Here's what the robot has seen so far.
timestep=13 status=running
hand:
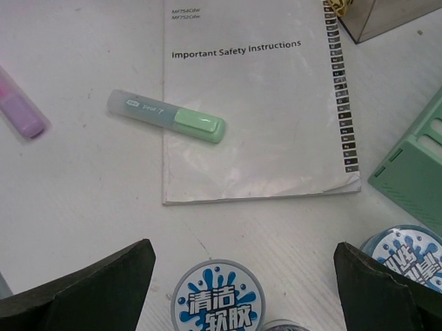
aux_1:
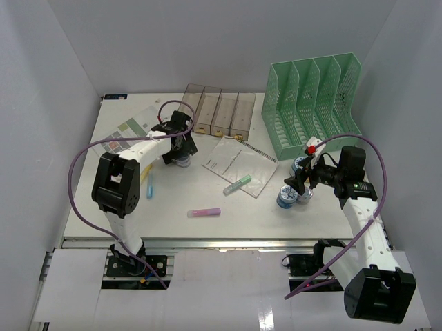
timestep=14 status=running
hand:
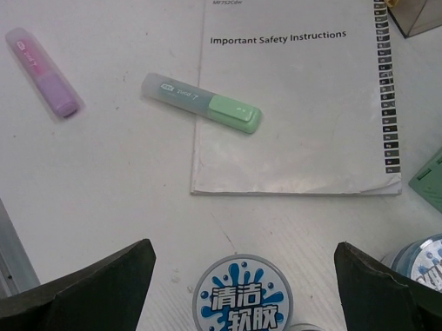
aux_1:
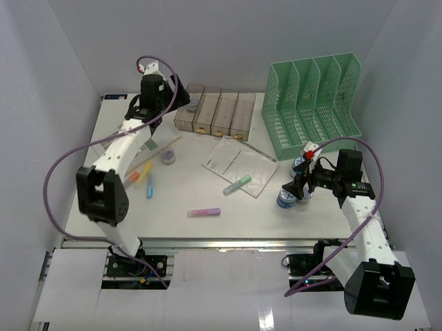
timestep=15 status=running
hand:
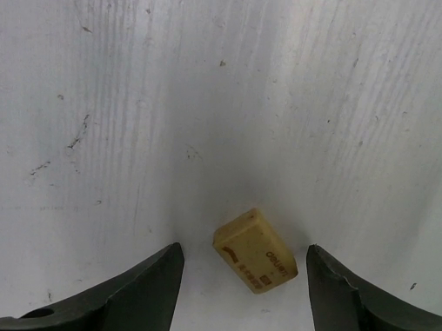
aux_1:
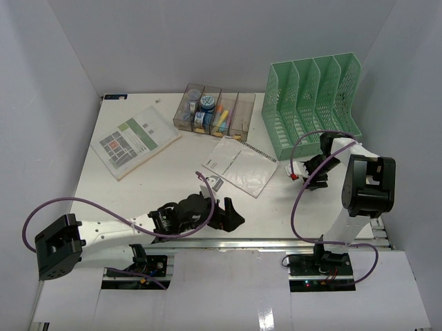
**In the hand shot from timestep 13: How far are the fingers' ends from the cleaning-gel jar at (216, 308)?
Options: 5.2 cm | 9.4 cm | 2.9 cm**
9.4 cm

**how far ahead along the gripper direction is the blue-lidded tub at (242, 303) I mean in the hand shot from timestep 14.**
0.9 cm

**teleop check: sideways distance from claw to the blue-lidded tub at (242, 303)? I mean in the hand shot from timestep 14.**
left 0.3 cm

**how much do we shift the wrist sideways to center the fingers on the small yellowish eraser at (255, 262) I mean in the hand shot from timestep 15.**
right 0.5 cm

